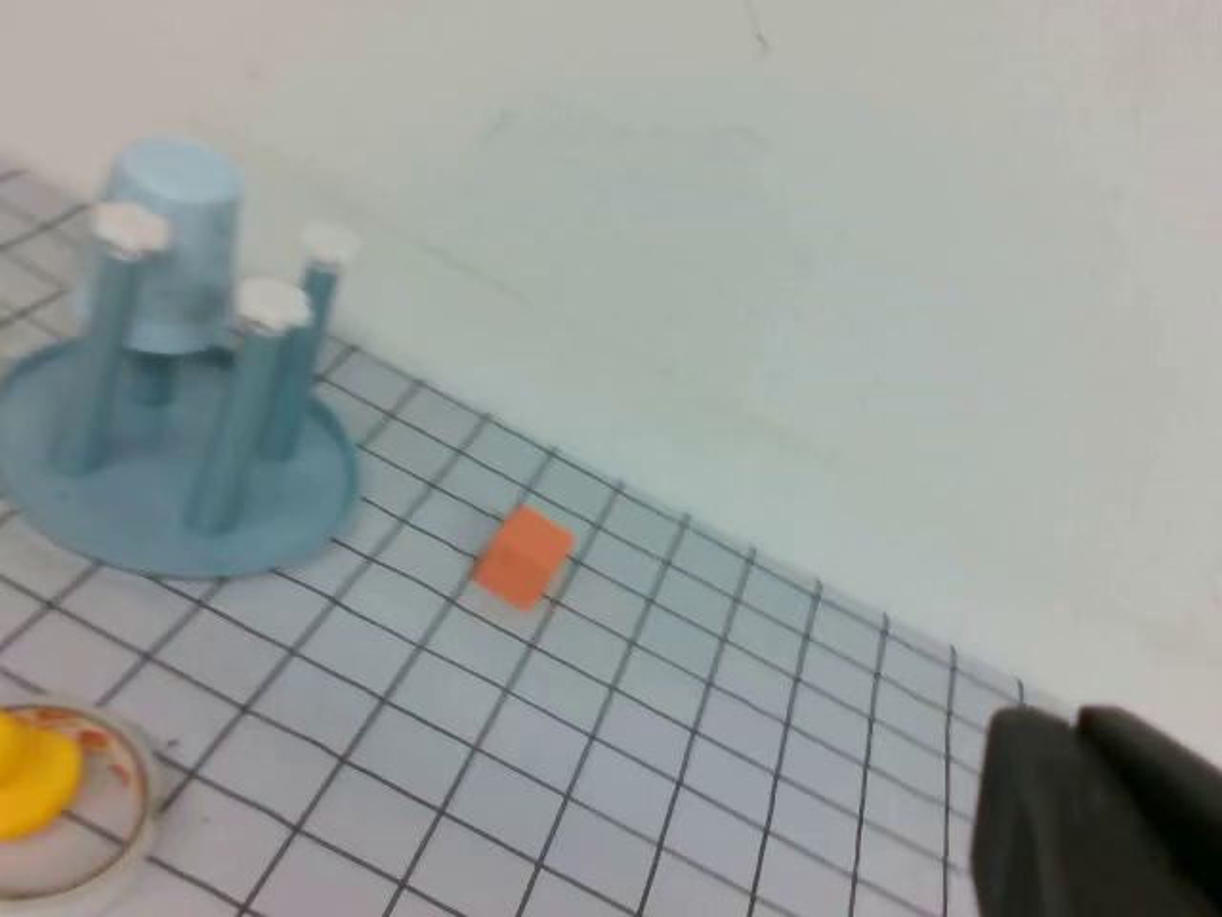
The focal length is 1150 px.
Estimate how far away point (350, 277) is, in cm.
73.7
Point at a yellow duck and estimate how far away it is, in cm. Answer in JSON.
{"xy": [41, 759], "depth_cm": 42.2}
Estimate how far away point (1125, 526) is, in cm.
69.6
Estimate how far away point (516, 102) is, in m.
0.657
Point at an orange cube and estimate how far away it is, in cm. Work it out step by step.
Pixel: (527, 549)
Endpoints: (500, 594), (547, 518)
Size in pixels = sqrt((547 - 500)^2 + (594 - 518)^2) = 89 px
Physical size: about 4.9 cm
Depth = focal length * physical size / size in pixels = 1150 * 4.9 / 89 = 63.3 cm
